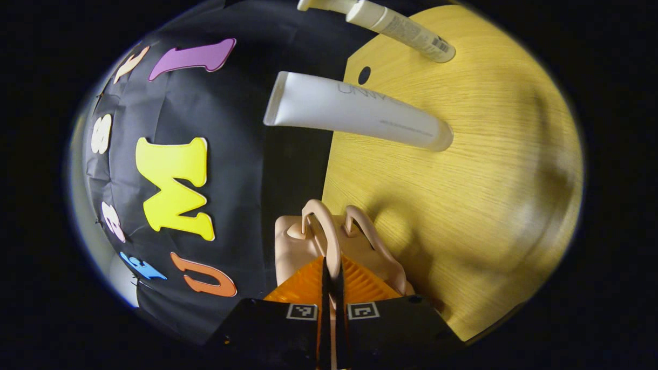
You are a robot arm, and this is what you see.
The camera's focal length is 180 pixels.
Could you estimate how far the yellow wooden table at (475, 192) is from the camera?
About 113 mm

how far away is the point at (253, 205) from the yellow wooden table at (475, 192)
About 456 mm

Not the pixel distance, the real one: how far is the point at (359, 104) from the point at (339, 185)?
About 286 mm

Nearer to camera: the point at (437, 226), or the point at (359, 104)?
The point at (359, 104)

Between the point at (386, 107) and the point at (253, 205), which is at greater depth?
The point at (253, 205)

